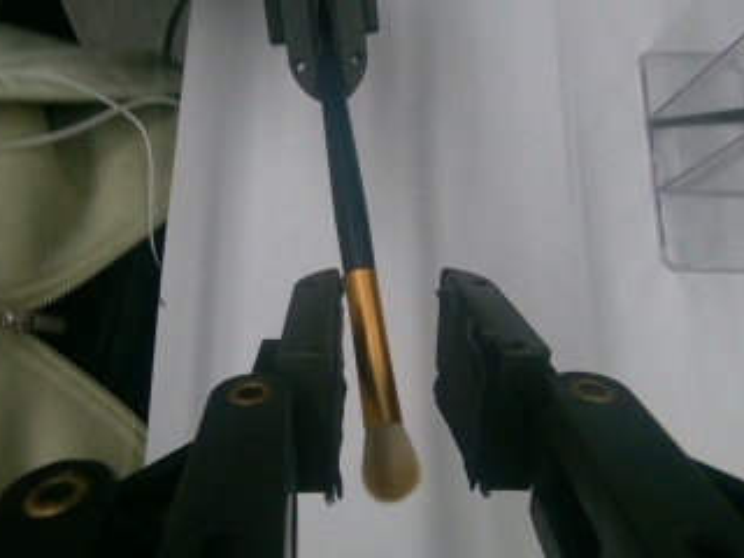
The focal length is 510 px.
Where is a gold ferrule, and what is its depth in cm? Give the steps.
Position in the image: (377, 391)
Edges: (355, 270), (383, 423)
Size in the image = √((383 - 355)² + (423 - 270)²) = 156 px
Physical size ≈ 3.1 cm
Distance = focal length × physical size / size in the image = 510 × 3.1 / 156 = 10.1 cm
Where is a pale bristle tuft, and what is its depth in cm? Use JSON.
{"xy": [391, 475], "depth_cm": 8.9}
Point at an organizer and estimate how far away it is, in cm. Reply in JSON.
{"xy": [742, 63], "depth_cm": 20.8}
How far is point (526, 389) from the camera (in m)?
0.07
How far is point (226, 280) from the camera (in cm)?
25.4
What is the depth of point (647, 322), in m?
0.25
